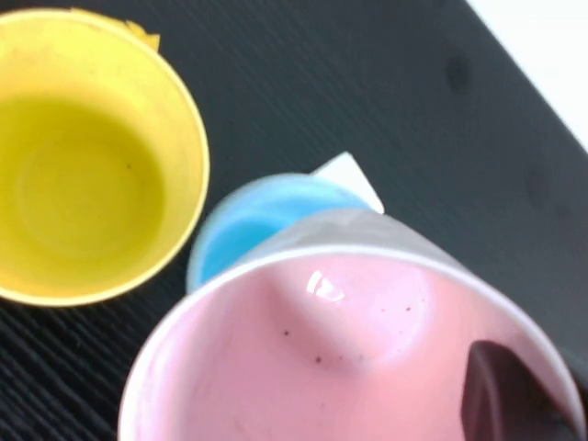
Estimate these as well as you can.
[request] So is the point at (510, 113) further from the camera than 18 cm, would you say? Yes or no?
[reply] yes
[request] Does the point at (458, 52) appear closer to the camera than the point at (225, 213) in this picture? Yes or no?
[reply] no
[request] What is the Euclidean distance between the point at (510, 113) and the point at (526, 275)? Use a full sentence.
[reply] distance from the point at (510, 113) to the point at (526, 275) is roughly 10.1 cm
